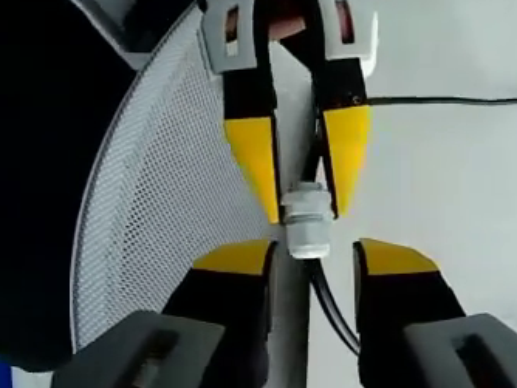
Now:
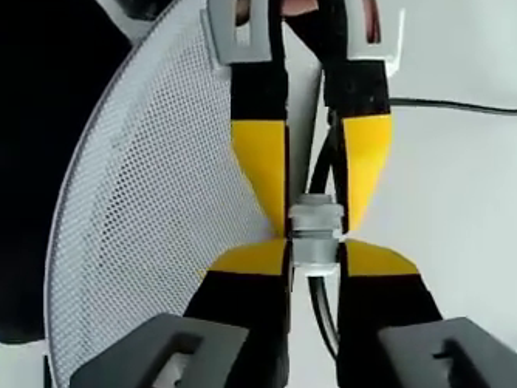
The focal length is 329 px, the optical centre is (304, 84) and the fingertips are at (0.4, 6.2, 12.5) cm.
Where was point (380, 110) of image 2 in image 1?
[357, 102]
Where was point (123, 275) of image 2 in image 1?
[145, 289]
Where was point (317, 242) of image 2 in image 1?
[308, 225]
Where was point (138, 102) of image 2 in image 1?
[147, 124]
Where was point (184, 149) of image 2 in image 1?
[195, 164]
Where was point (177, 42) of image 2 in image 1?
[179, 65]
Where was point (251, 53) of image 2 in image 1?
[239, 61]
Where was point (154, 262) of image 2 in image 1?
[174, 274]
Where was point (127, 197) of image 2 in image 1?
[144, 214]
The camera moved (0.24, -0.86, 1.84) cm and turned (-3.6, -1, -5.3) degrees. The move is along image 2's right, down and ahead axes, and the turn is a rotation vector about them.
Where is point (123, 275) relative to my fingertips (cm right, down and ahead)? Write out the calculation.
Match in image 1: (145, 289)
Lens distortion: too large to triangulate
Estimated depth ≈ 17.2 cm
Right of the camera ≈ -12.5 cm
Down from the camera ≈ 13.2 cm
Offset = (right, down, depth) − fingertips = (-12.5, 13.2, 17.2) − (0.4, 6.2, 12.5) = (-12.9, 7.0, 4.7) cm
Between the fingers? no
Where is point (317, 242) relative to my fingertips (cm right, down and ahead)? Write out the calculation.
Match in image 1: (308, 225)
Lens distortion: too large to triangulate
Estimated depth ≈ 10.6 cm
Right of the camera ≈ 0.4 cm
Down from the camera ≈ 5.6 cm
Offset = (right, down, depth) − fingertips = (0.4, 5.6, 10.6) − (0.4, 6.2, 12.5) = (0.0, -0.6, -1.9) cm
Between the fingers? yes
